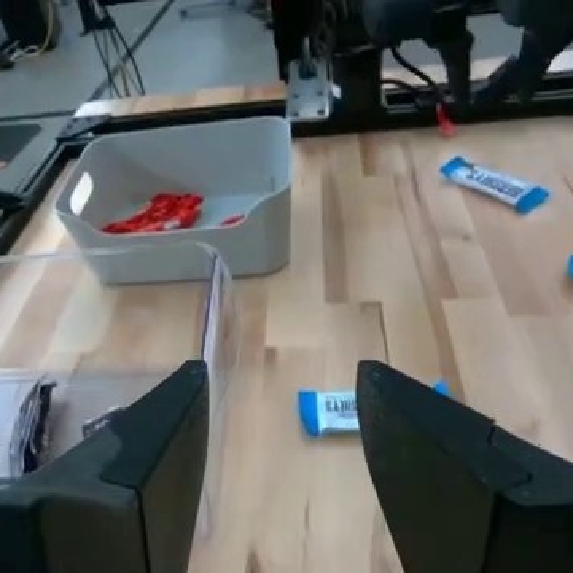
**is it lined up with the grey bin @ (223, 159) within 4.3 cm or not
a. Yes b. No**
a

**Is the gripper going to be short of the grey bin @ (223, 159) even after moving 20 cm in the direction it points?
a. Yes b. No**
a

